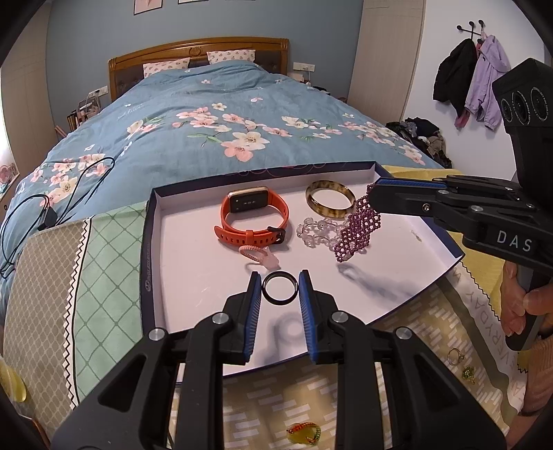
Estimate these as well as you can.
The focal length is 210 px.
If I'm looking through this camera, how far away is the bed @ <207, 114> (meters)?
The camera is separated from the bed @ <207, 114> by 0.618 m.
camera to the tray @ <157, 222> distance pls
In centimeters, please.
In camera coordinates, the tray @ <157, 222> has a depth of 19.2 cm.
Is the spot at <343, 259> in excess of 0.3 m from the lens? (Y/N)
N
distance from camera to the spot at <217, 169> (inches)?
Relative to the camera, the spot at <217, 169> sits at a depth of 15.8 in.
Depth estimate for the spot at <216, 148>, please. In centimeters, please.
From the viewpoint of this photo, the spot at <216, 148> is 42.5 cm away.
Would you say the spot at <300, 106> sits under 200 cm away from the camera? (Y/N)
Y
